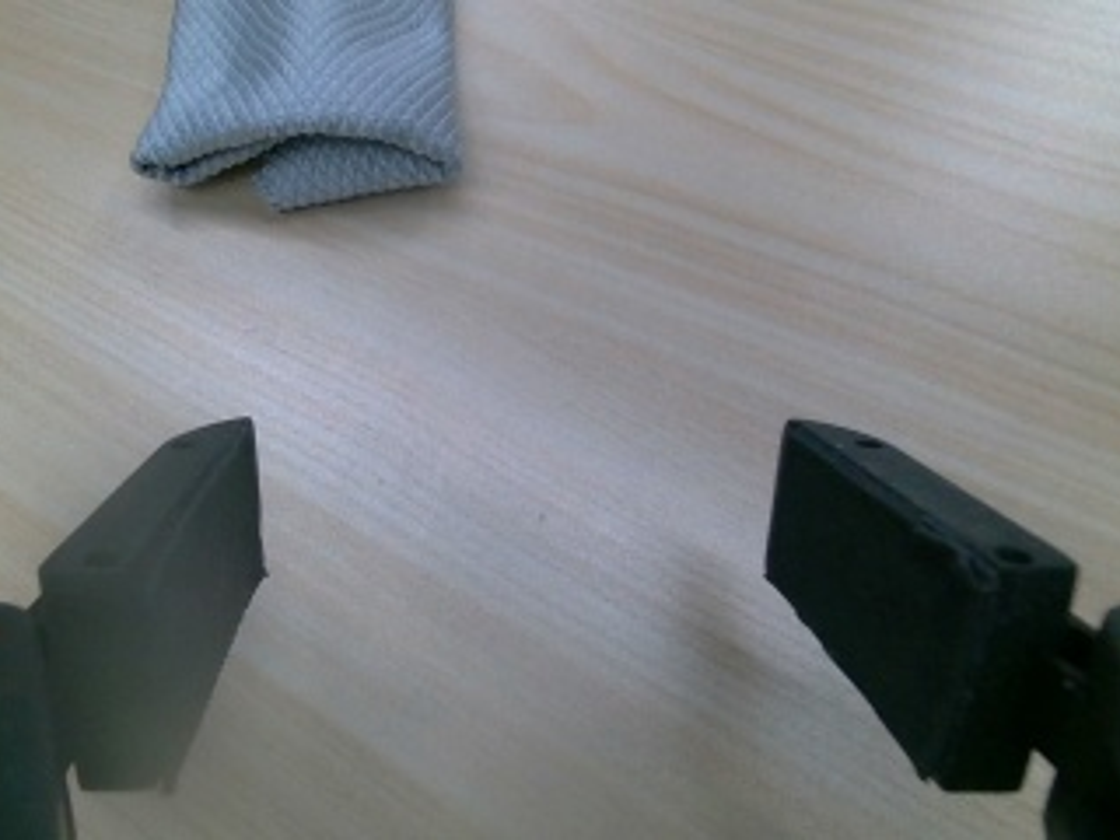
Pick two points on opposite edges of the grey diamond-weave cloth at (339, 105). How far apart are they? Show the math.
Physical size ~ 6.4 cm
Edge pixels: (159, 105), (453, 105)
Apparent size = 453 - 159 = 294 px
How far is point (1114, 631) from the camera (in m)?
0.061
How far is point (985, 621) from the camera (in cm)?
6.4
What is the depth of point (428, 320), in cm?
14.9
